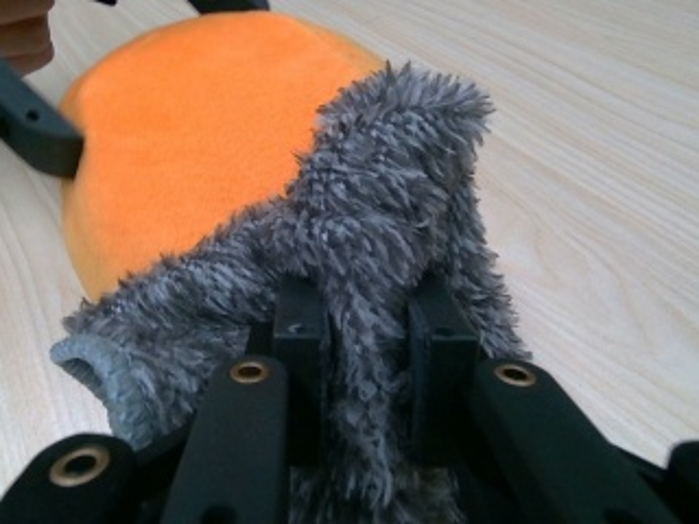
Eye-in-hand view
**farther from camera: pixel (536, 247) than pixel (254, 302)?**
yes

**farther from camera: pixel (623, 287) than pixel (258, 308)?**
yes

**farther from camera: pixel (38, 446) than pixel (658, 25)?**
no

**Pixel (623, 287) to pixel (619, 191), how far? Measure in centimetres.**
5.7

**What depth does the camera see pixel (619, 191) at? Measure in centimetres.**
23.2

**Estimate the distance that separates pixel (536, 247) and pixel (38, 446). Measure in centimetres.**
20.9

